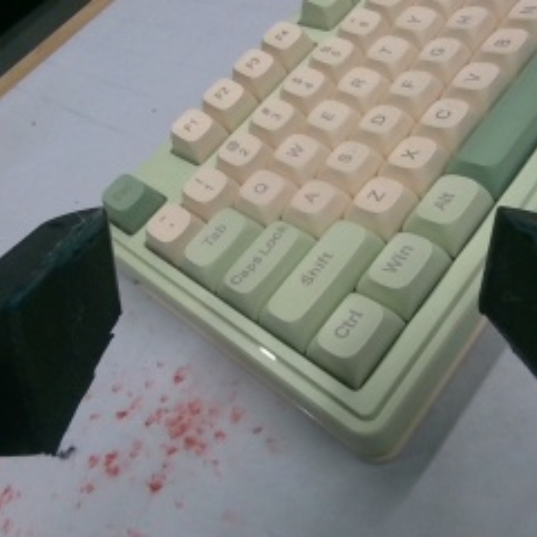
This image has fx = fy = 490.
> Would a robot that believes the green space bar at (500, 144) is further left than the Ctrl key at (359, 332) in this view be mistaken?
yes
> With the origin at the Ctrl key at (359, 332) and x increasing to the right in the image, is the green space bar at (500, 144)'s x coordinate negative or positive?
positive
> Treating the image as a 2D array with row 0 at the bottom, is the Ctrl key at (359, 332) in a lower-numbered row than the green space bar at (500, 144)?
yes
